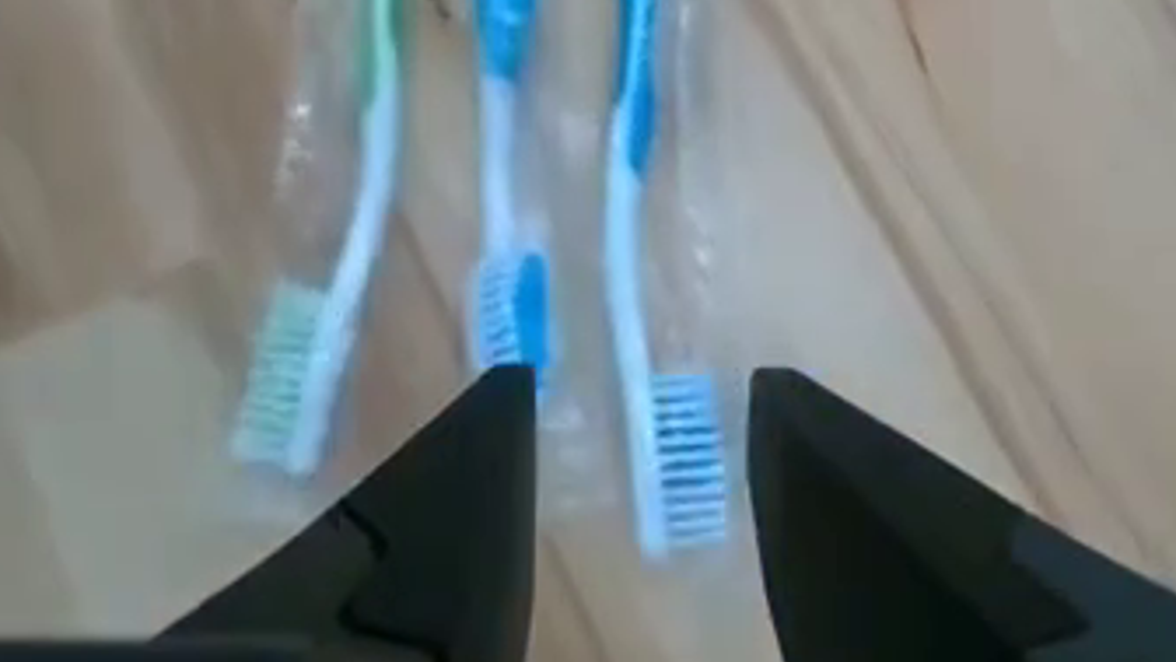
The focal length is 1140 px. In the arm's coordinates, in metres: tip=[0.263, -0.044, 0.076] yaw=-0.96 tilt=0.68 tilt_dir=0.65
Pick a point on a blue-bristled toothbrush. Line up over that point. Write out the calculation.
Blue-bristled toothbrush: at (670, 418)
Going straight down, the gripper lands at: (615, 490)
Offset right in the picture ≈ 0.009 m
Offset up in the picture ≈ 0.011 m
Picture right, in the arm's axes = (cos(yaw), sin(yaw)) = (cos(-0.96), sin(-0.96)) = (0.574, -0.819)
Picture up, in the arm's axes = (-sin(yaw), cos(yaw)) = (0.819, 0.574)
Move = offset right × picture right + offset up × picture up = 0.009 × (0.574, -0.819) + 0.011 × (0.819, 0.574) = (0.014, -0.001) m
Goal = tip + move = (0.263, -0.044) + (0.014, -0.001) = (0.277, -0.045) m
Distance to move = √(0.014² + (-0.001)²) = 0.014 m
Lined up before the move (within 0.02 m)? 0.014 < 0.02, so yes
